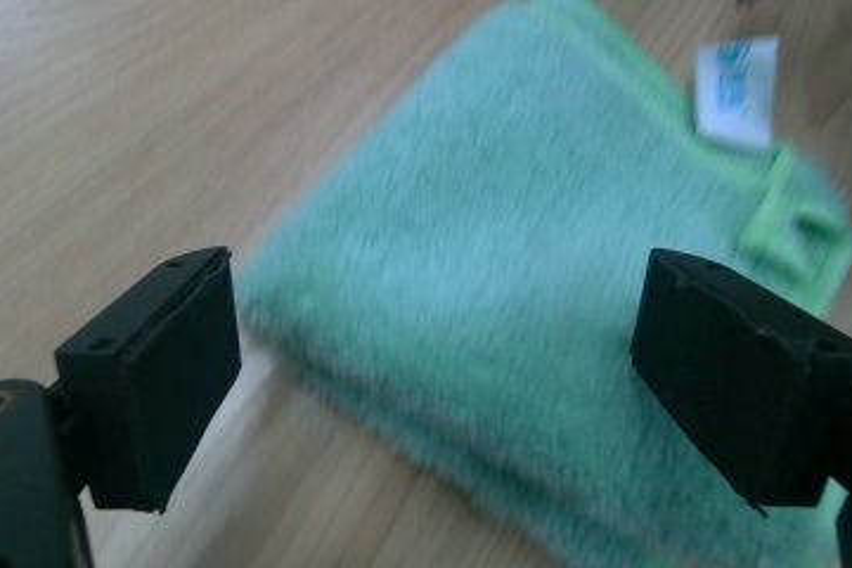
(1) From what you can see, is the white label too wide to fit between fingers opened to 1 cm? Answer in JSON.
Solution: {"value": true}
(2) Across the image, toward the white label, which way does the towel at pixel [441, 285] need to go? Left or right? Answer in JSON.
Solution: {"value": "right"}
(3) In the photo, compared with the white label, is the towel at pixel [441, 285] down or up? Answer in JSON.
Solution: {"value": "down"}
